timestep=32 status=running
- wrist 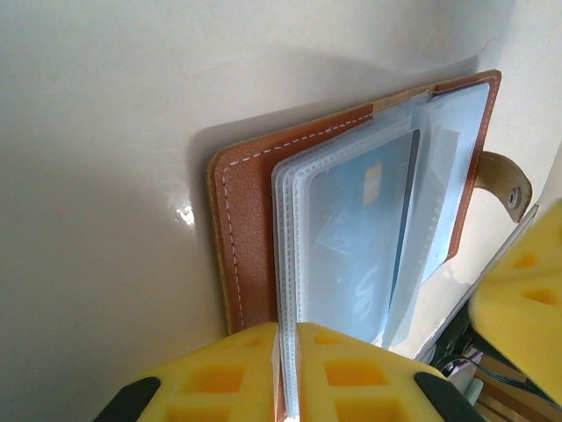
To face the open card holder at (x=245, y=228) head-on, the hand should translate 10 millimetres left and 34 millimetres up.
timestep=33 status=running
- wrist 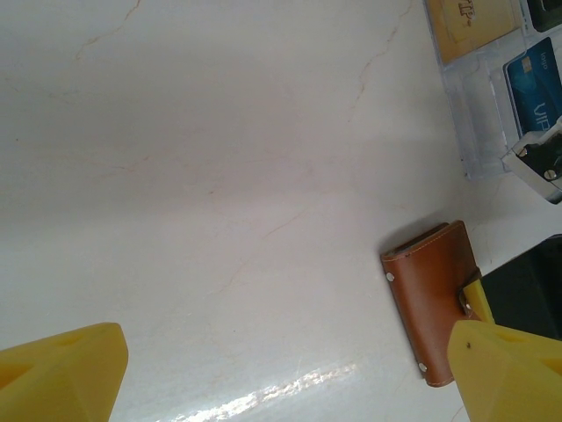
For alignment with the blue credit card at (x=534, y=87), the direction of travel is right.
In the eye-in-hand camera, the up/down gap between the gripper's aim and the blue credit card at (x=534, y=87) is 43 millimetres up.
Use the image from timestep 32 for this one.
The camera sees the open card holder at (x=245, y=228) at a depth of 80 millimetres.
